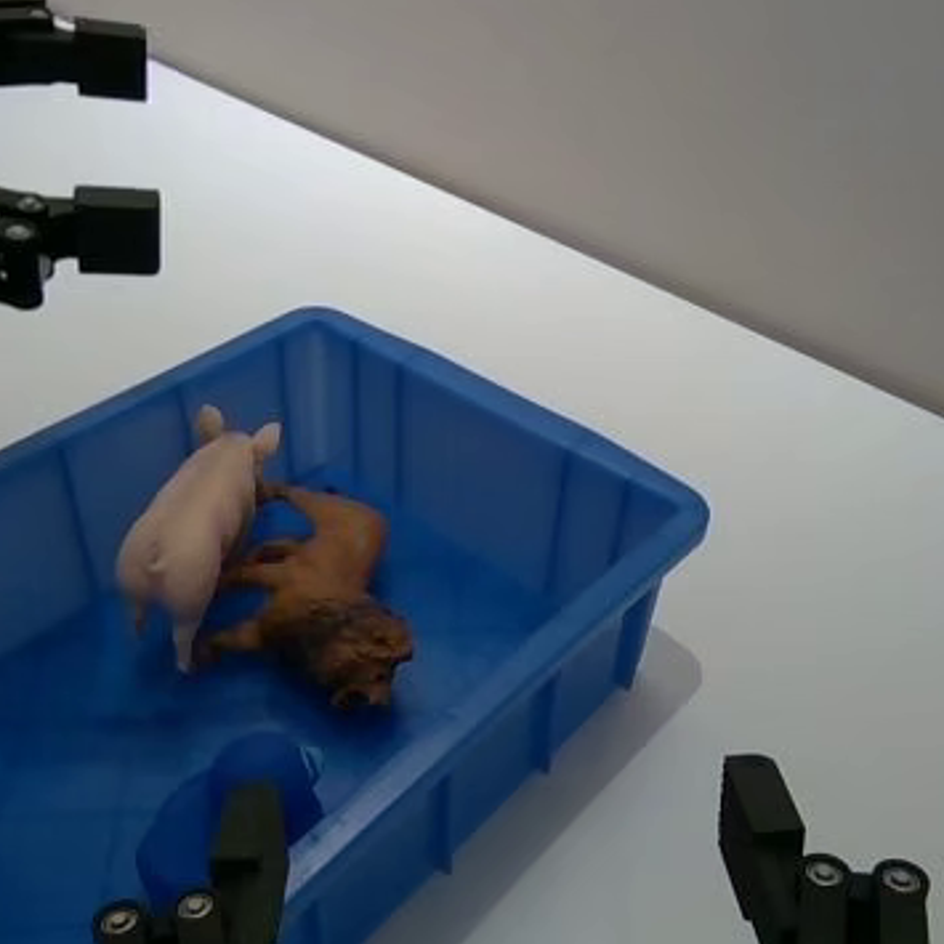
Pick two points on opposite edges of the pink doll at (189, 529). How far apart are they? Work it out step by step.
Real size ≈ 3.0 cm
Edge pixels: (144, 510), (232, 547)
Size in the image = sqrt((232 - 144)^2 + (547 - 510)^2) = 95 px
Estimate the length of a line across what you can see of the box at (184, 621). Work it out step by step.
Real size ≈ 18.0 cm
Edge pixels: (56, 425), (381, 921)
Size in the image = sqrt((381 - 56)^2 + (921 - 425)^2) = 593 px
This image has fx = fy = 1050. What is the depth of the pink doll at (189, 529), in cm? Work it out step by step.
Distance = focal length * real size / size in the image = 1050 * 3.0 / 95 = 33.2 cm
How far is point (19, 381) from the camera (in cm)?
47.1
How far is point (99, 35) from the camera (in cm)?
27.6
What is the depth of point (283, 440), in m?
0.407
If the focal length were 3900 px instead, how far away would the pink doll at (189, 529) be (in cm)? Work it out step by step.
Distance = focal length * real size / size in the image = 3900 * 3.0 / 95 = 123.2 cm
